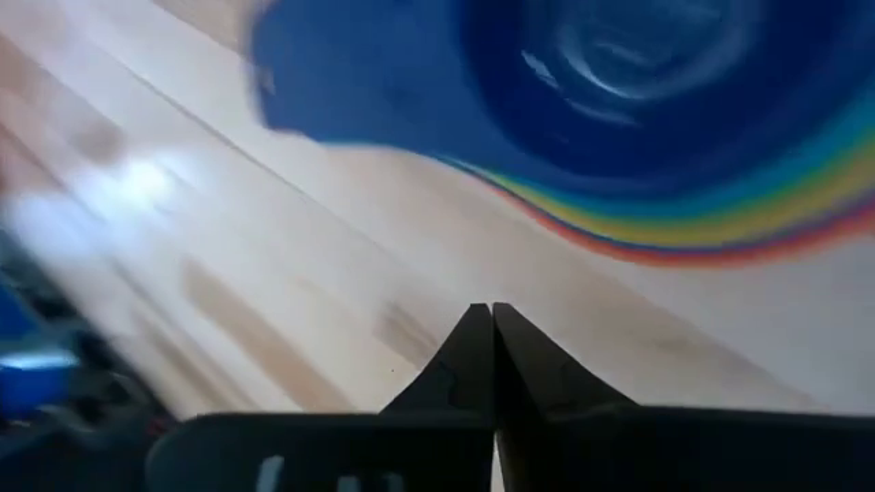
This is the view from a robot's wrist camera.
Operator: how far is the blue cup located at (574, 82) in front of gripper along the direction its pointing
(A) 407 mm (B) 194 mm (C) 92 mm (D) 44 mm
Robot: (D) 44 mm
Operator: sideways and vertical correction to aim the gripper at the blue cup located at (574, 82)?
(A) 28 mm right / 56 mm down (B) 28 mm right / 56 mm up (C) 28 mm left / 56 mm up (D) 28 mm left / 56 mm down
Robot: (B) 28 mm right / 56 mm up
